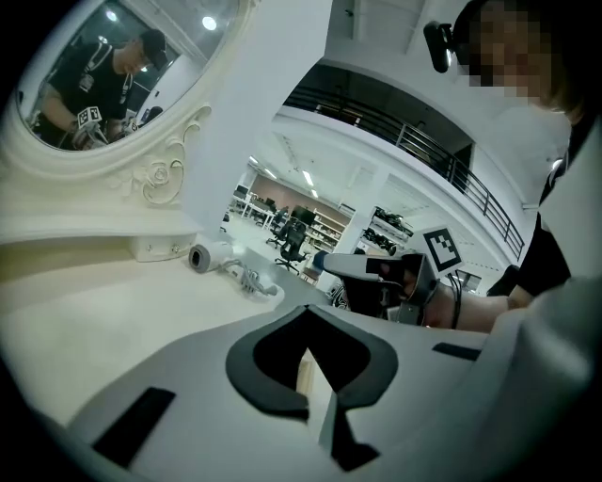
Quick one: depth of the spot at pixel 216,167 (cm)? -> 45.8 cm
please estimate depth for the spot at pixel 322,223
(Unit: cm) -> 459.0 cm
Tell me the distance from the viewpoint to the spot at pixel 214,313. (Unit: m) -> 0.250 m
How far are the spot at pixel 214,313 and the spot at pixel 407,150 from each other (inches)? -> 139.3 in
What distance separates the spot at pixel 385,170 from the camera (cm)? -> 210.7 cm
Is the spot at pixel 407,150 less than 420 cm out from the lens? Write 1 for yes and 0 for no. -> 1
